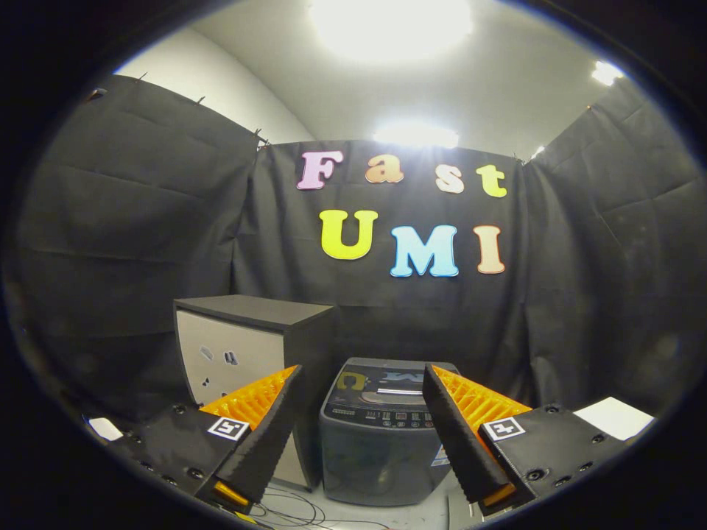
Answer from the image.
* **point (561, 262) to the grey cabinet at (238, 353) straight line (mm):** 1421
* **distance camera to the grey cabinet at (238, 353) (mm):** 440
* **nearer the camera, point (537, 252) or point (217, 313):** point (217, 313)
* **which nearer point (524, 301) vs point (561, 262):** point (561, 262)
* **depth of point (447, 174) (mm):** 1308
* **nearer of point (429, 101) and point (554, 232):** point (554, 232)
